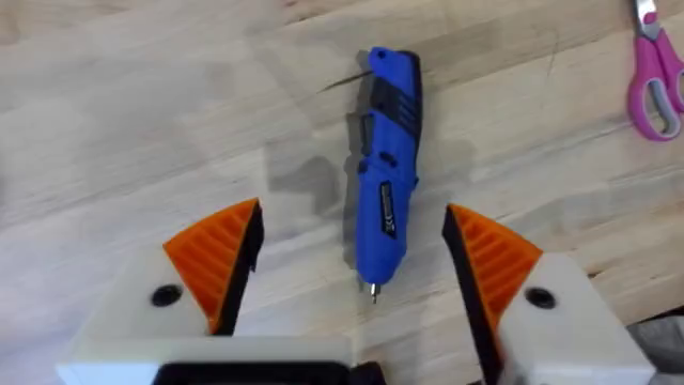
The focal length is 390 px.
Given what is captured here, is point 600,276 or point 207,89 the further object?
point 600,276

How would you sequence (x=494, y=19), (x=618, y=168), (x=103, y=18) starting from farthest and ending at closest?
(x=618, y=168)
(x=494, y=19)
(x=103, y=18)

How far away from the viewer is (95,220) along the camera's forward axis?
1.159ft

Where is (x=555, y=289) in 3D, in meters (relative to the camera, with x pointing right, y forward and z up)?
(0.064, 0.121, -0.032)

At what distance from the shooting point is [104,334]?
10.4cm

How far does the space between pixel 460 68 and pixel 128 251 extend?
35.4cm

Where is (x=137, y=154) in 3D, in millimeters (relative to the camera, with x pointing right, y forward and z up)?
(-185, 346, 29)

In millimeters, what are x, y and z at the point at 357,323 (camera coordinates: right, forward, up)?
(12, 414, -144)

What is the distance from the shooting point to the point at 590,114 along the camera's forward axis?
39.7 cm

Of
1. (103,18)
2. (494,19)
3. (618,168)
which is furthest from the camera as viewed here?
(618,168)

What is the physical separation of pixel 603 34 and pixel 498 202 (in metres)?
0.19

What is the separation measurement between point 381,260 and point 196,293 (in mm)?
249

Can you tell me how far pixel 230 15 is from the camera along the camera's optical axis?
0.33 meters

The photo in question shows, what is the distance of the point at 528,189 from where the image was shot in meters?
0.41

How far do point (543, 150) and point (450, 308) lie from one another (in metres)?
0.19

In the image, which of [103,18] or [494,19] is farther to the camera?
[494,19]

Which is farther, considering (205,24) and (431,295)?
(431,295)

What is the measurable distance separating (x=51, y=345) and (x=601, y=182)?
1.888 feet

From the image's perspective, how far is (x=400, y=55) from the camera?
0.33 metres

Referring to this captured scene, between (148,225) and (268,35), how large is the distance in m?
0.20

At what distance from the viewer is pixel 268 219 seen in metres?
0.38

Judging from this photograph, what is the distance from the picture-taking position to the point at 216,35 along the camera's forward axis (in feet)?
1.09

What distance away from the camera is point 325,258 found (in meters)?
0.39
